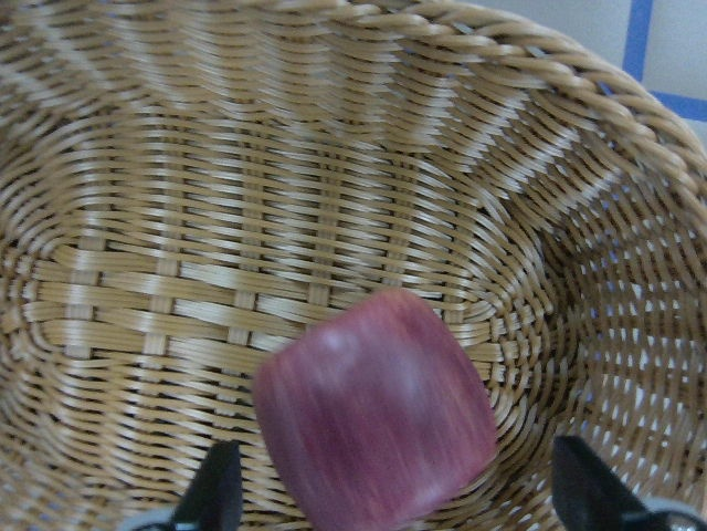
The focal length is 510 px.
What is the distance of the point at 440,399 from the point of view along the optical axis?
0.162 meters

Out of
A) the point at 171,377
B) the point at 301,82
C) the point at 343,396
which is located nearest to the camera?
the point at 343,396

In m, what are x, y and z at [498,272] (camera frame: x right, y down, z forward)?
(0.061, 0.005, 0.226)

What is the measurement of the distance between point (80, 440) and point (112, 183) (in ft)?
0.359

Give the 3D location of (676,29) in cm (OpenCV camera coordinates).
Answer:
(14.9, -11.0, 23.9)

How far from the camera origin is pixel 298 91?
0.201 m

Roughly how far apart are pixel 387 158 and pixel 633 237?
0.339 feet

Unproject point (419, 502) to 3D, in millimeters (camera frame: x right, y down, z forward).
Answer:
(18, 75, 159)

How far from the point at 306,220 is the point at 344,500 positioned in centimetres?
11.2

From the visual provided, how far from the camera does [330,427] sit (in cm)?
15.8

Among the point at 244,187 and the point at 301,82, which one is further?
the point at 244,187

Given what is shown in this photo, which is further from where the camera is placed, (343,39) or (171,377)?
(171,377)

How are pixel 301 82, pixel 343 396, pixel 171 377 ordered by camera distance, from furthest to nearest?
pixel 171 377, pixel 301 82, pixel 343 396

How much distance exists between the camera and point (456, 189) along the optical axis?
0.739 feet

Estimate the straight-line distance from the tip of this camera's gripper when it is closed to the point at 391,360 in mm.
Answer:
29

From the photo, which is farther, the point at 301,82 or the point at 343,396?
the point at 301,82

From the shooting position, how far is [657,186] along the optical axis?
6.92 inches

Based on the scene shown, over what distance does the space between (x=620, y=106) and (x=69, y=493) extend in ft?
0.834

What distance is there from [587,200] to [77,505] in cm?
23.9

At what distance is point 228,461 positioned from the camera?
13.2 centimetres

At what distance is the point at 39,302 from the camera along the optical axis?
0.209 m

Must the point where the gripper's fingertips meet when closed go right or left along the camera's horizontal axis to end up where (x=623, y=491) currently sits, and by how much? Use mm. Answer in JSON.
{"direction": "right", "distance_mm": 48}

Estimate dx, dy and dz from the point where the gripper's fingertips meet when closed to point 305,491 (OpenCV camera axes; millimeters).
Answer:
(-28, 13, 3)

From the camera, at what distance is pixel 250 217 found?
0.218 m

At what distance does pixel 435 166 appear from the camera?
222mm

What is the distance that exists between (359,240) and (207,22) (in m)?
0.101

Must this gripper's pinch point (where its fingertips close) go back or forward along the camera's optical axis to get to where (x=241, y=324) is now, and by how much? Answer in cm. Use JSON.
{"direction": "forward", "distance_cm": 5.9}
